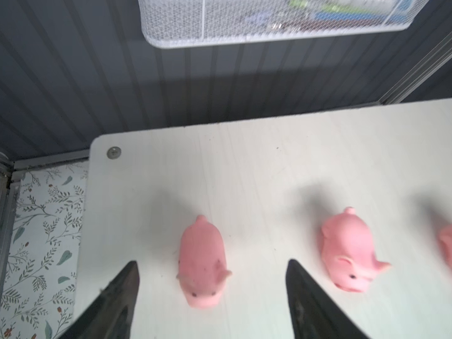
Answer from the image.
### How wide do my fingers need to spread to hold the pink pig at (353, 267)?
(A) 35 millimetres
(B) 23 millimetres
A

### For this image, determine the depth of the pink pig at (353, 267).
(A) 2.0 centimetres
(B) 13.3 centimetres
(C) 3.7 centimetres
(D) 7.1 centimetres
B

